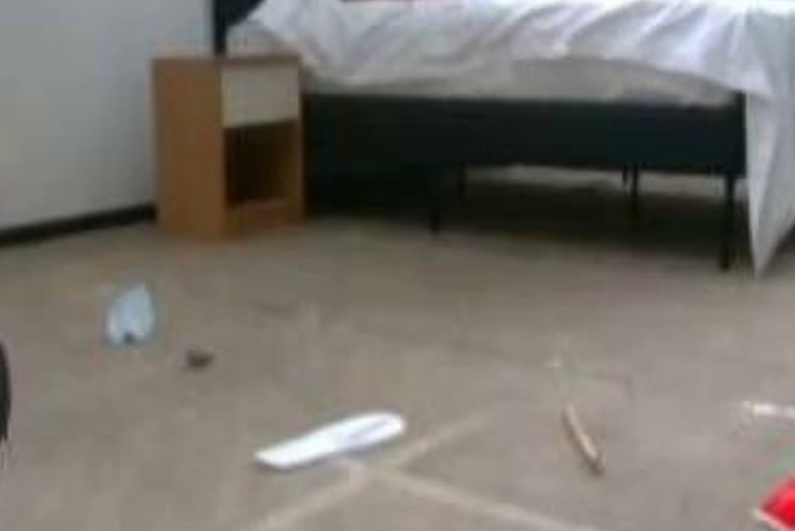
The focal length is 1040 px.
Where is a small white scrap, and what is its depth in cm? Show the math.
Pixel: (352, 433)
Opposite edges: (259, 461), (403, 421)
Size in pixels = sqrt((403 - 259)**2 + (461 - 421)**2) = 149 px
True size ~ 24.5 cm
Distance from the camera = focal length * true size / size in pixels = 1040 * 24.5 / 149 = 171.0 cm
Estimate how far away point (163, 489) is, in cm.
147.6
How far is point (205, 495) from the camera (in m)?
1.46
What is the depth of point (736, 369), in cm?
194.1
